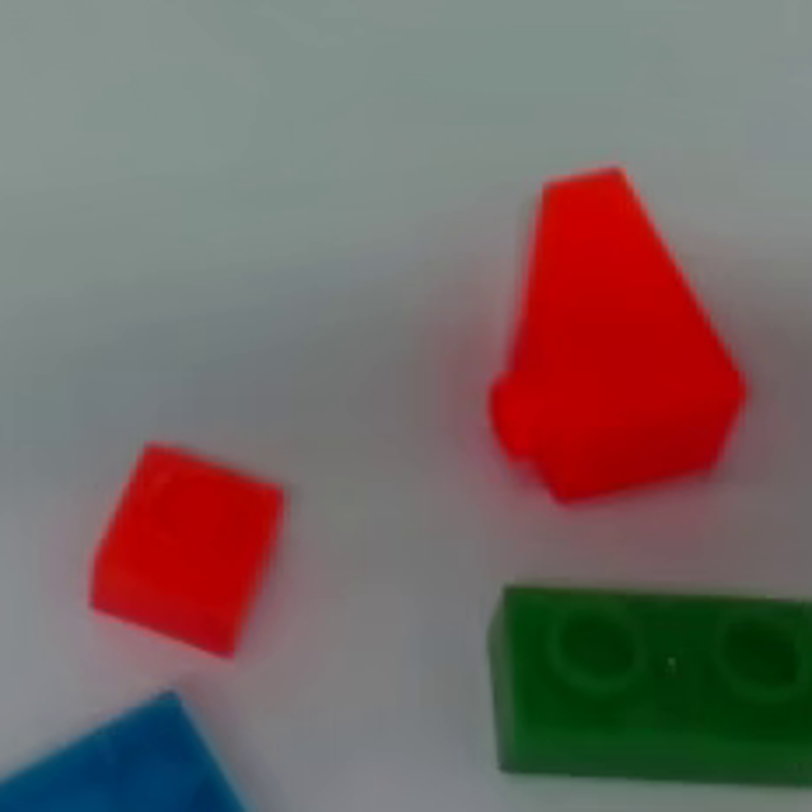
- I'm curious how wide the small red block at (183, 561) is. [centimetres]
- Around 1.6 cm across.
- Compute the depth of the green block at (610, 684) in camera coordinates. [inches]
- About 8.0 in from the camera.
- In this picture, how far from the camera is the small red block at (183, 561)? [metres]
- Somewhere near 0.208 m.
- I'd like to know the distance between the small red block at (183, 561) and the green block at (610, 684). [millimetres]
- approx 42 mm
